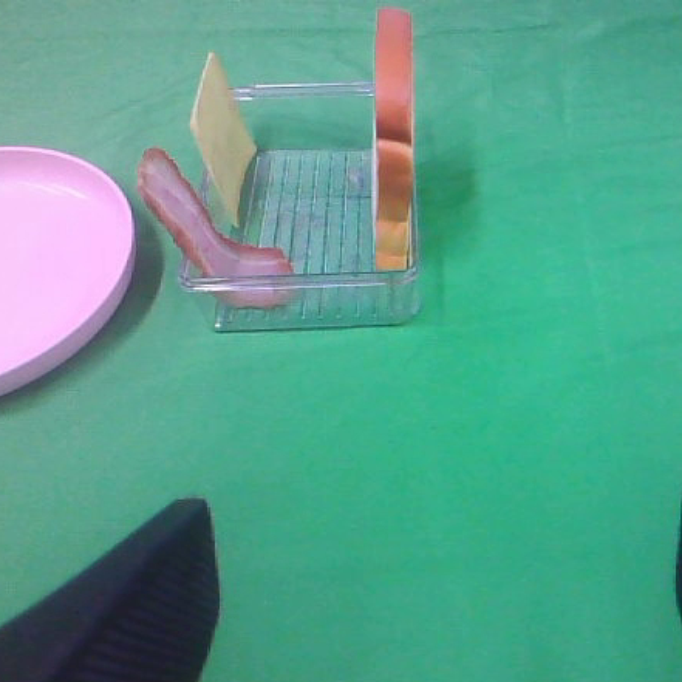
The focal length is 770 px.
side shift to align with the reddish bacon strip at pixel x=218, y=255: left 11.9 centimetres
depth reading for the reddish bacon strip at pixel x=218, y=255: 44.5 centimetres
